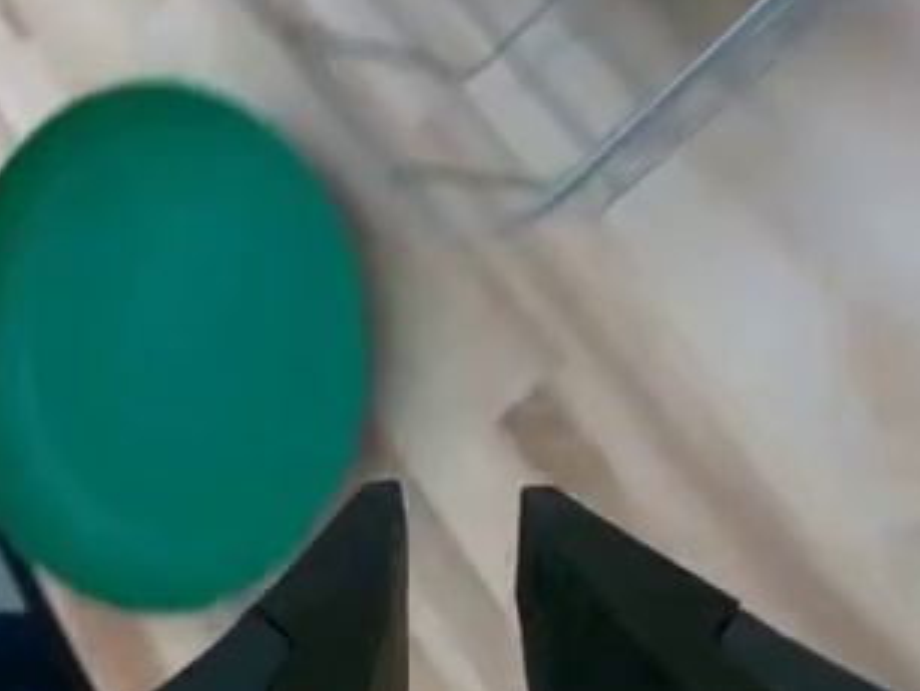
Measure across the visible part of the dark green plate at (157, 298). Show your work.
Actual size ≈ 25.3 cm
Opposite edges: (157, 85), (157, 608)
Size in the image = 608 − 85 = 523 px
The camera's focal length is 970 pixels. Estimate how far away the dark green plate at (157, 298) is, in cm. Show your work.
Depth = focal length × actual size ÷ size in the image = 970 × 25.3 ÷ 523 = 46.9 cm
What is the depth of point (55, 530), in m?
0.510
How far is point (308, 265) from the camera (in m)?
0.439
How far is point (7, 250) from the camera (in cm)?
52.1
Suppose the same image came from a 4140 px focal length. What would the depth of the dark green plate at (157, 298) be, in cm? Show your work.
Depth = focal length × actual size ÷ size in the image = 4140 × 25.3 ÷ 523 = 200.3 cm
